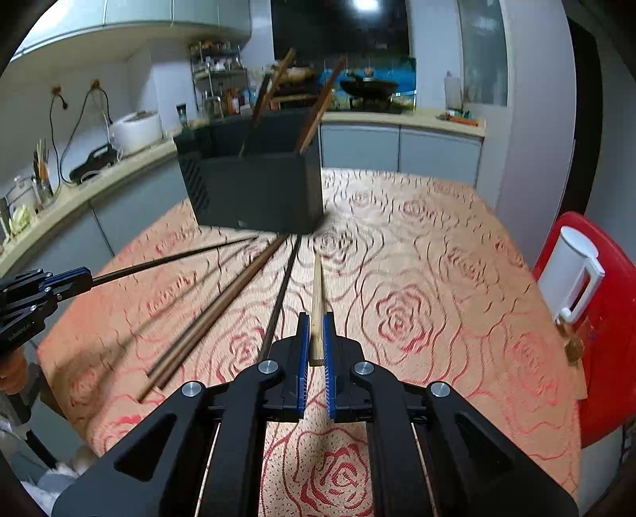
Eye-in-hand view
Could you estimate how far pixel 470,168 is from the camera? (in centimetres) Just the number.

89.3

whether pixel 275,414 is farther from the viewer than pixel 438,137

Nope.

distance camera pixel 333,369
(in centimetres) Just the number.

7.6

